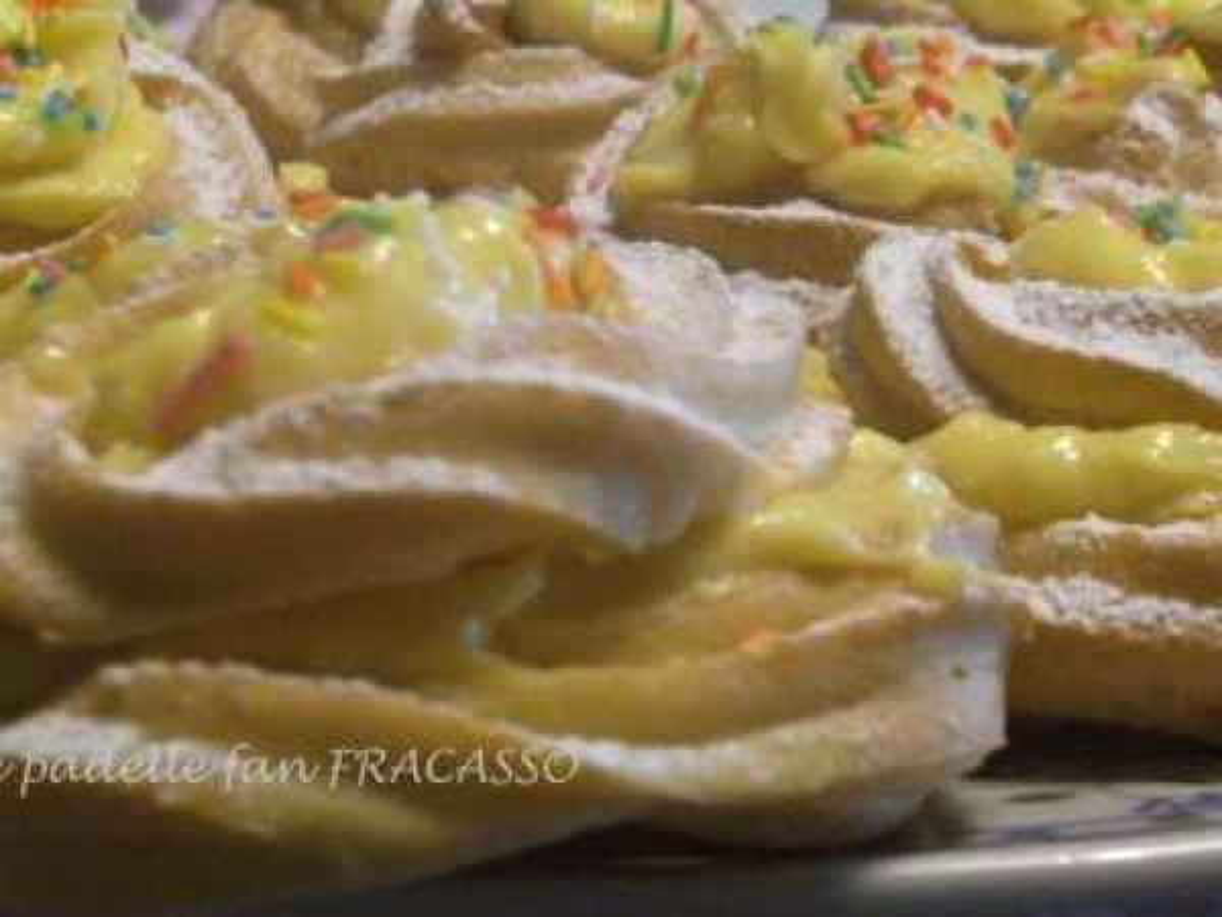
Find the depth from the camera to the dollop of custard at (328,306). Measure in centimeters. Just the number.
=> 19.1
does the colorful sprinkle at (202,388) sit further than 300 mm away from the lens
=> Nope.
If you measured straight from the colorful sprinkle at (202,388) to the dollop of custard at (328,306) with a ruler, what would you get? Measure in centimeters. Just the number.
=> 0.9
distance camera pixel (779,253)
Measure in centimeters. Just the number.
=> 26.0
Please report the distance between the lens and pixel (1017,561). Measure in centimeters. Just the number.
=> 21.8
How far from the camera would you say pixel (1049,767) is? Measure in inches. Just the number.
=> 8.6
